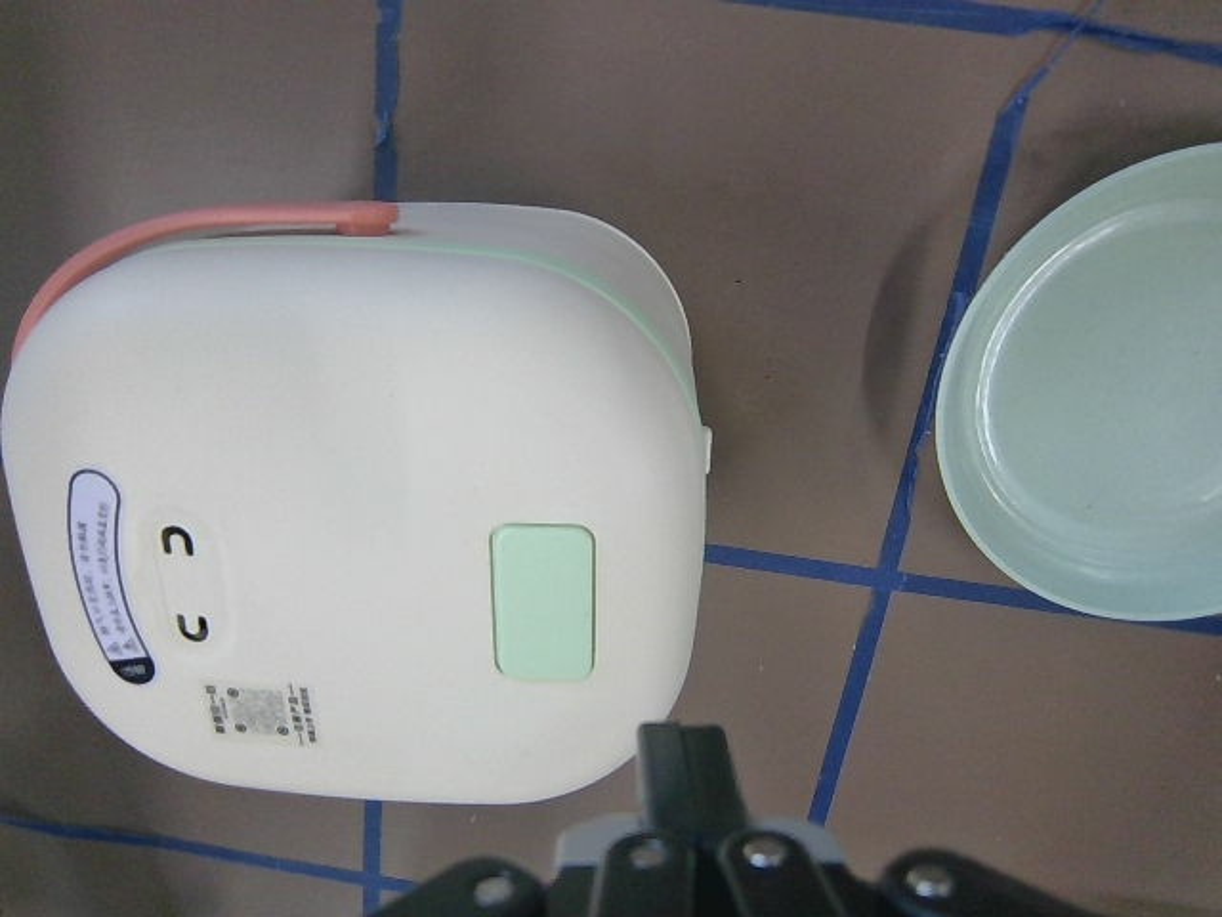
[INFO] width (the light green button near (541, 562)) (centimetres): 2.5
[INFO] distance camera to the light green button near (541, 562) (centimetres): 21.8
